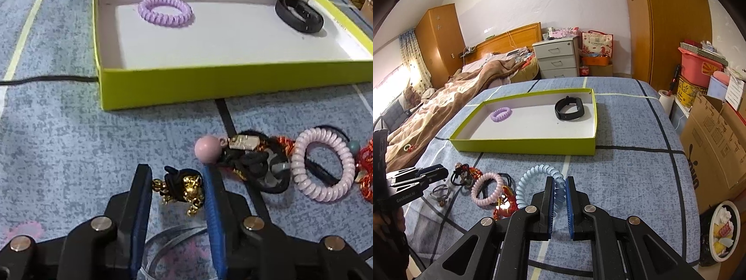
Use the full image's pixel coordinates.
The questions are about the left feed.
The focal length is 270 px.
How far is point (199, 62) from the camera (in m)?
0.21
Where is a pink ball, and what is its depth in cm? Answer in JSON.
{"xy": [209, 149], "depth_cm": 14.3}
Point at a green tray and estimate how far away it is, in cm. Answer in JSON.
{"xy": [237, 81], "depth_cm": 17.7}
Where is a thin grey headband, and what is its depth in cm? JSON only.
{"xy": [180, 257], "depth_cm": 11.7}
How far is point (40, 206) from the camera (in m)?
0.12
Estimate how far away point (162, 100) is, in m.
0.17
